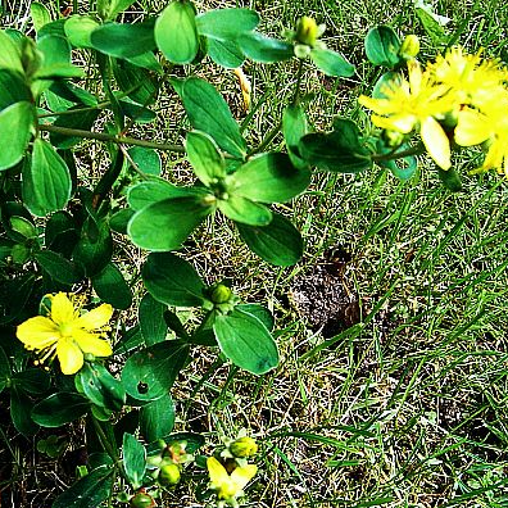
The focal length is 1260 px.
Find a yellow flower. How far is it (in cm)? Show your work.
Position in the image: (414, 110)
Endpoints: (389, 82), (450, 166)
Apparent size = √((450 − 389)² + (166 − 82)²) = 104 px
Physical size ≈ 2.4 cm
Distance from the camera = focal length × physical size / apparent size = 1260 × 2.4 / 104 = 29.1 cm
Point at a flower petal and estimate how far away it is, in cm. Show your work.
Position in the image: (436, 143)
Endpoints: (426, 119), (447, 169)
Apparent size = √((447 − 426)² + (169 − 119)²) = 54 px
Physical size ≈ 1.2 cm
Distance from the camera = focal length × physical size / apparent size = 1260 × 1.2 / 54 = 28.0 cm
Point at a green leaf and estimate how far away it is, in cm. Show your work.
Position in the image: (168, 222)
Endpoints: (131, 239), (213, 204)
Apparent size = √((213 − 131)² + (239 − 204)²) = 89 px
Physical size ≈ 2.0 cm
Distance from the camera = focal length × physical size / apparent size = 1260 × 2.0 / 89 = 28.3 cm
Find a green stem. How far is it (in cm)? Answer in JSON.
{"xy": [91, 135], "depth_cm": 30.3}
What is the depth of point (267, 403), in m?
0.41
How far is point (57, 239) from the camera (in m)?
0.34
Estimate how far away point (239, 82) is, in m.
0.46
